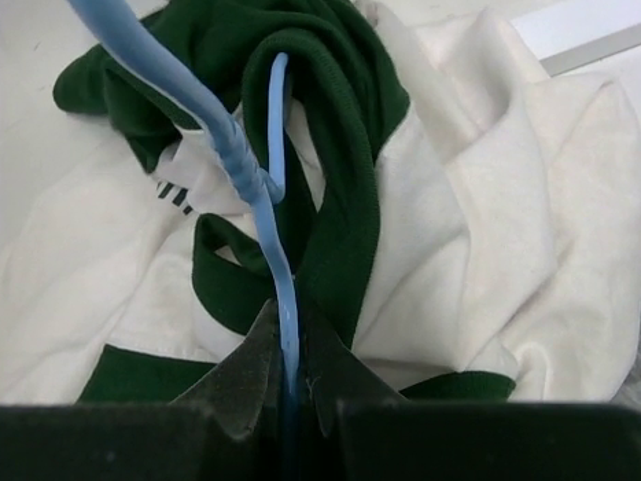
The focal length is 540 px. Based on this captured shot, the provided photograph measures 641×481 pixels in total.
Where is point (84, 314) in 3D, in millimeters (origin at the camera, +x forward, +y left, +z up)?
(265, 118, -37)

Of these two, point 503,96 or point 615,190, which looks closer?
point 615,190

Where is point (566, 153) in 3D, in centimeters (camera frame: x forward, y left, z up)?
(22.4, -10.0, 3.6)

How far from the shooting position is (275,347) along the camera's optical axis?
10.9cm

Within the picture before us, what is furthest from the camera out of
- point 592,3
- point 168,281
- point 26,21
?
point 26,21

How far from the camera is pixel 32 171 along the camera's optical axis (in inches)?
13.06

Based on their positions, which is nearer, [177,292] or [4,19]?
[177,292]

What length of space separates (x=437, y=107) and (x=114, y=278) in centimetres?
17.7

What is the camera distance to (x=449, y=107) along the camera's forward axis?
0.783ft

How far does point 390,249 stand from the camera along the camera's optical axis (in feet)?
0.593

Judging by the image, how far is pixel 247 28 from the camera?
0.187 metres

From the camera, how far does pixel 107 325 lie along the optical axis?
0.248 metres

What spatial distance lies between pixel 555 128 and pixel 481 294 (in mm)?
83

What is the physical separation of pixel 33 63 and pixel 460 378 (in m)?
0.362

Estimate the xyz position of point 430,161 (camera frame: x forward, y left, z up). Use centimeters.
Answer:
(19.4, -3.9, 2.8)

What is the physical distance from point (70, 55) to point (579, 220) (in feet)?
1.122

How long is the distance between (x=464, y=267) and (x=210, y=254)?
0.296 feet

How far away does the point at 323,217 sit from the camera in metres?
0.170

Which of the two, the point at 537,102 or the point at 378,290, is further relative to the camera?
the point at 537,102

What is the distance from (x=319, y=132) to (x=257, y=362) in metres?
0.094

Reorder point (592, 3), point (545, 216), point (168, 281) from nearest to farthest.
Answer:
point (545, 216)
point (168, 281)
point (592, 3)

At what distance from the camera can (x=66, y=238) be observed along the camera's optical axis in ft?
0.945

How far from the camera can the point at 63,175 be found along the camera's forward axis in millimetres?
324
